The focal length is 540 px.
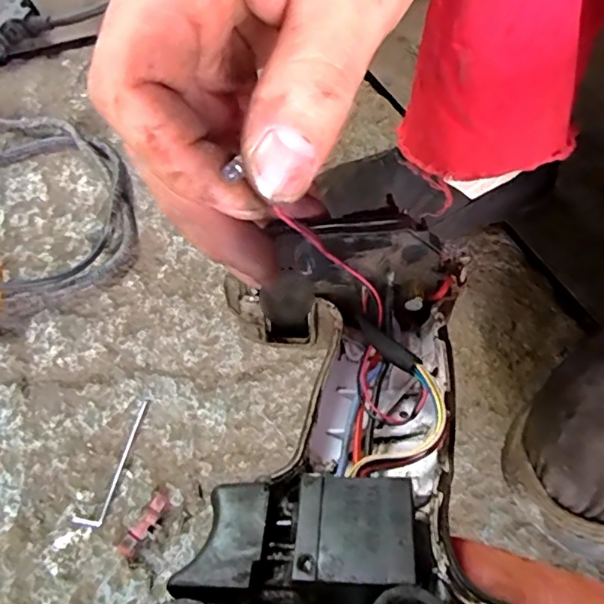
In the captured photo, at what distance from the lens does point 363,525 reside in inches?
5.03

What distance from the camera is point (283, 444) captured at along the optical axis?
1.217 feet

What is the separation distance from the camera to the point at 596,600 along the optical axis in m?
0.136

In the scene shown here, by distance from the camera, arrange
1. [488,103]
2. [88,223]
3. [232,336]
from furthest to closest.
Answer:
[88,223] > [232,336] > [488,103]

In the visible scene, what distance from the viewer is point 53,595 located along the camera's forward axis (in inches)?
12.67

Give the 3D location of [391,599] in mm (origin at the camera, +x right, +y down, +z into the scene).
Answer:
(18, 61, 110)

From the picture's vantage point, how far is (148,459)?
36.7 centimetres

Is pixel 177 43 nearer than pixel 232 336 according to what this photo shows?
Yes

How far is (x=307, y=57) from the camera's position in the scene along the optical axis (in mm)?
134

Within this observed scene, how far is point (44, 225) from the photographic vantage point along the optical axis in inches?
19.11

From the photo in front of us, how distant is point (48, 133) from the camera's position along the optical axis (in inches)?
21.69

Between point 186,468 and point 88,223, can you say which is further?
point 88,223

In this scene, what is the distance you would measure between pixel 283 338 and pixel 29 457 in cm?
26.1

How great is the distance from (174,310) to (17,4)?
462 millimetres

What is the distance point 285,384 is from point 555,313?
0.720ft

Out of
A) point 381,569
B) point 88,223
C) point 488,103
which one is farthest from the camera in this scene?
point 88,223

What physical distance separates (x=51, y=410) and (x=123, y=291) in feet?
0.356

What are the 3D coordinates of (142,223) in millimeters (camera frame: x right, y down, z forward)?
(-143, -70, 482)

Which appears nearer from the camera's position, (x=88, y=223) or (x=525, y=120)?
(x=525, y=120)

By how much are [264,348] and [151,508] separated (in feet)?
0.441

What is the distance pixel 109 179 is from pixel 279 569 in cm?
44.5

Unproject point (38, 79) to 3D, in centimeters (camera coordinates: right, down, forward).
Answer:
(-30.2, -25.6, 61.8)

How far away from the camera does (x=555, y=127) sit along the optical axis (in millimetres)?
290
